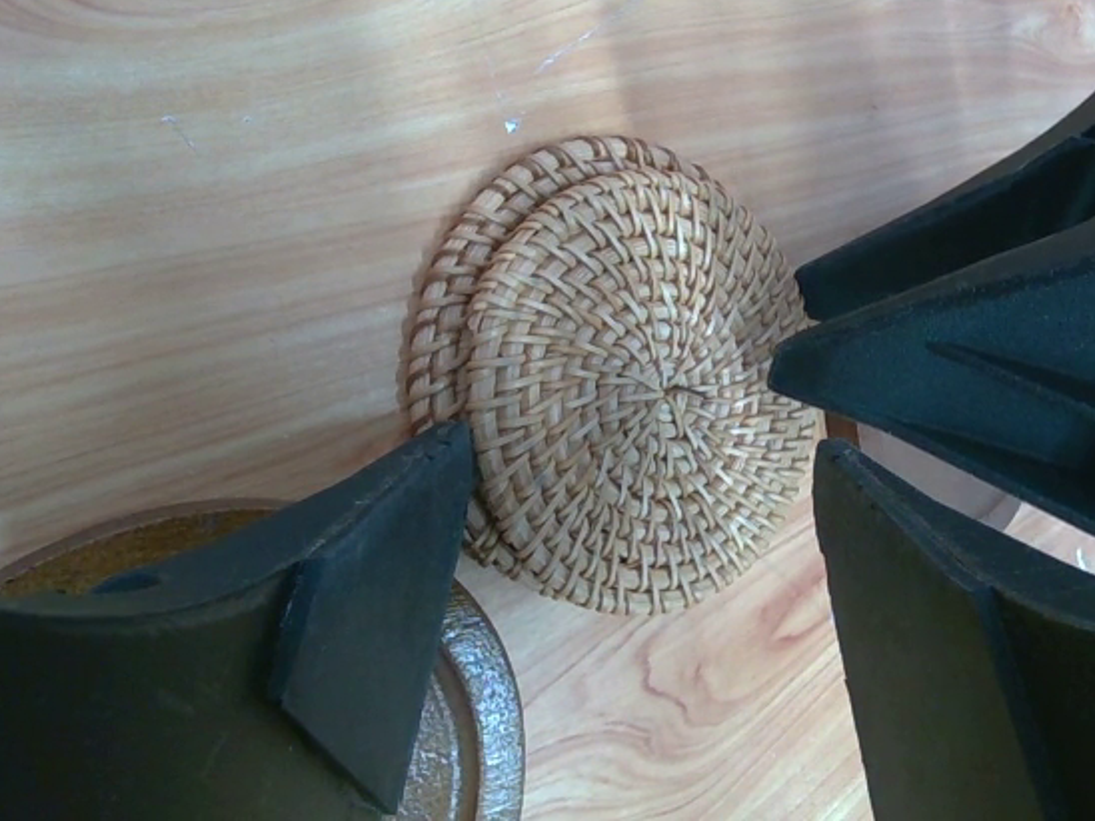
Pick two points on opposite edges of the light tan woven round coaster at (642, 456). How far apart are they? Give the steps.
True size ≈ 9.7 cm
Edge pixels: (619, 173), (659, 610)
Apparent size = √((659 - 619)² + (610 - 173)²) = 439 px
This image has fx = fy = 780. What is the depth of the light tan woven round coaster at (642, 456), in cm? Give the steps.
Distance = focal length × true size / apparent size = 780 × 9.7 / 439 = 17.2 cm
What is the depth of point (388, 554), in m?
0.103
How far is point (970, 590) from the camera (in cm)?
7.7
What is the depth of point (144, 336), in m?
0.127
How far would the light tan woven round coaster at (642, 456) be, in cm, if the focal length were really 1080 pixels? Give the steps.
Distance = focal length × true size / apparent size = 1080 × 9.7 / 439 = 23.9 cm
